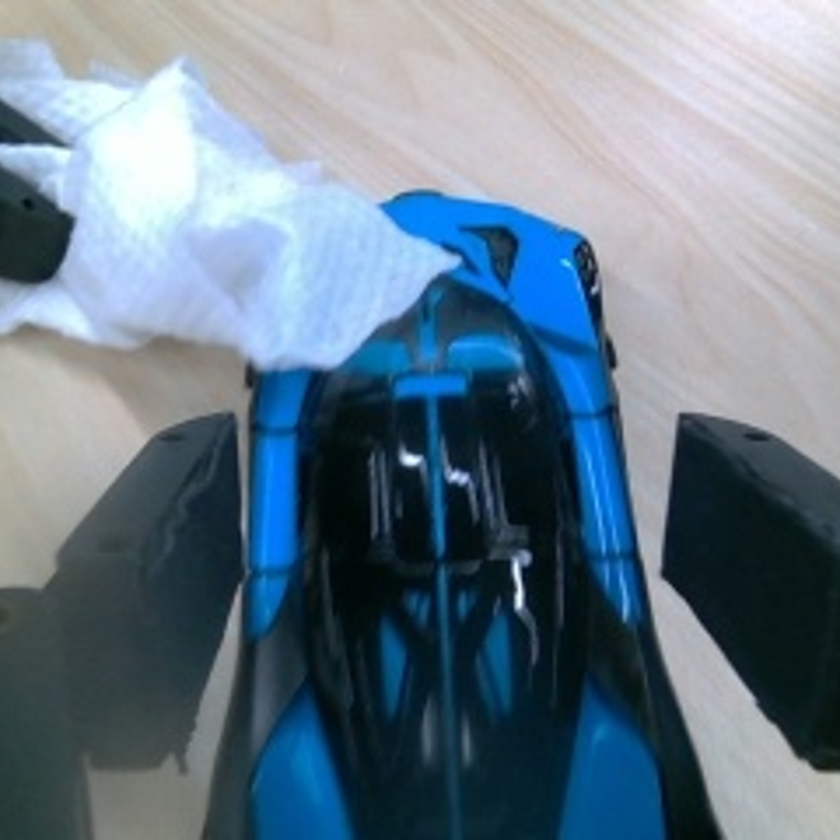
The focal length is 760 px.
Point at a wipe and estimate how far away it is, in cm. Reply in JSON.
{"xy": [232, 253], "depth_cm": 14.5}
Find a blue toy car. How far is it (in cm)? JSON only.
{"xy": [453, 708], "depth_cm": 10.1}
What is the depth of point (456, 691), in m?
0.102
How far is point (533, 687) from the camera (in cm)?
10.2
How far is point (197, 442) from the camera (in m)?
0.086
